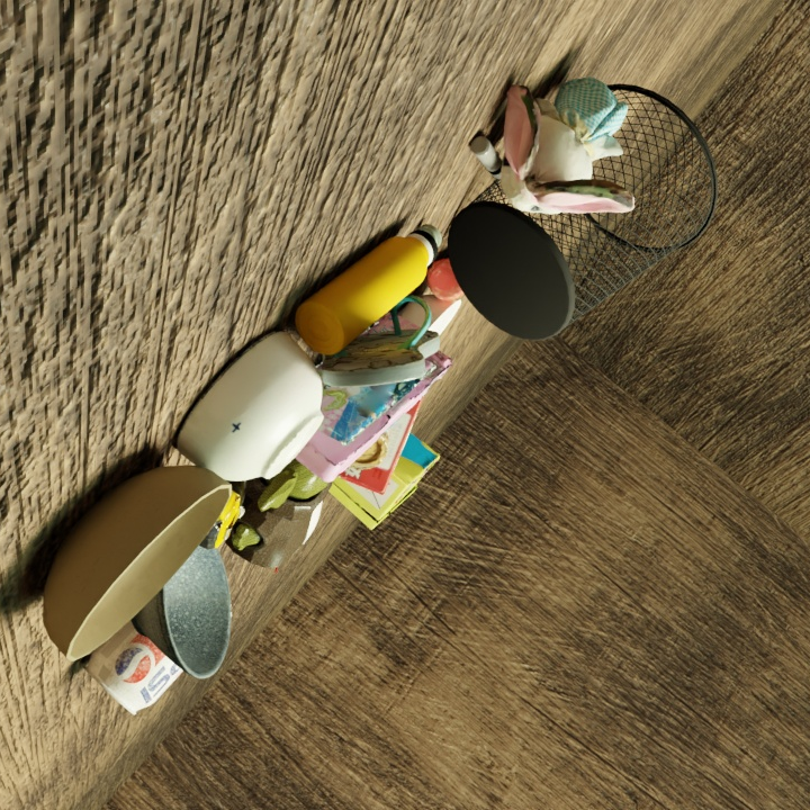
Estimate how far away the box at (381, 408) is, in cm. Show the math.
Edges: (301, 464), (438, 336)
True size ≈ 16.8 cm
Size in pixels = √((438 - 301)² + (464 - 336)²) = 187 px
Focal length ≈ 1030 px
Depth = focal length × true size / size in pixels = 1030 × 16.8 / 187 = 92.5 cm
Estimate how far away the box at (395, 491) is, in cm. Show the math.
Edges: (348, 510), (422, 441)
True size ≈ 13.6 cm
Size in pixels = √((422 - 348)² + (510 - 441)²) = 101 px
Depth = focal length × true size / size in pixels = 1030 × 13.6 / 101 = 138.7 cm
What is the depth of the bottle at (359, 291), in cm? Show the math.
Edges: (303, 341), (439, 232)
True size ≈ 13.0 cm
Size in pixels = √((439 - 303)² + (341 - 232)²) = 174 px
Depth = focal length × true size / size in pixels = 1030 × 13.0 / 174 = 77.0 cm
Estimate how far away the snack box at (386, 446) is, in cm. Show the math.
Edges: (421, 399), (344, 479)
True size ≈ 12.5 cm
Size in pixels = √((421 - 344)² + (479 - 399)²) = 111 px
Depth = focal length × true size / size in pixels = 1030 × 12.5 / 111 = 116.0 cm
